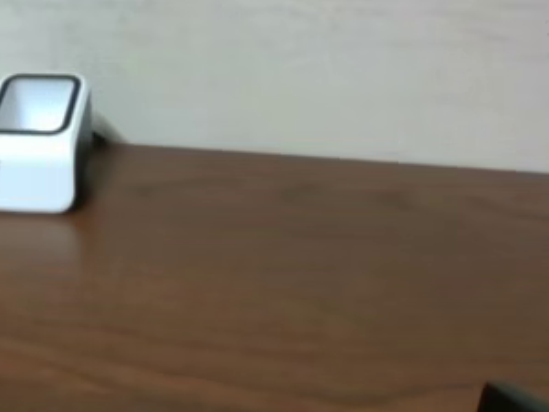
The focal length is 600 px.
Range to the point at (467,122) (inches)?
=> Around 23.5 in.
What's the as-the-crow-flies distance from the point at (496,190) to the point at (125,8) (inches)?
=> Around 14.8 in.
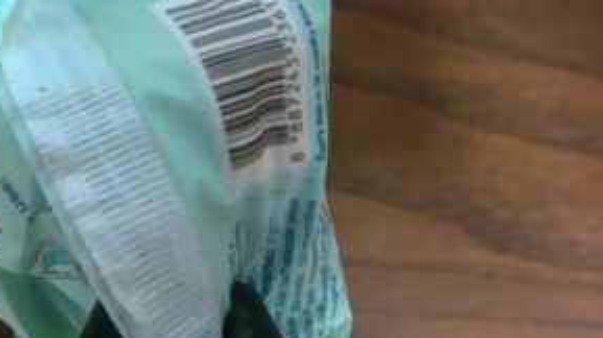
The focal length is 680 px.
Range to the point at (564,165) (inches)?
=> Around 5.1 in.
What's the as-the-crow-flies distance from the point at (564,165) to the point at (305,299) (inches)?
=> Around 2.1 in.
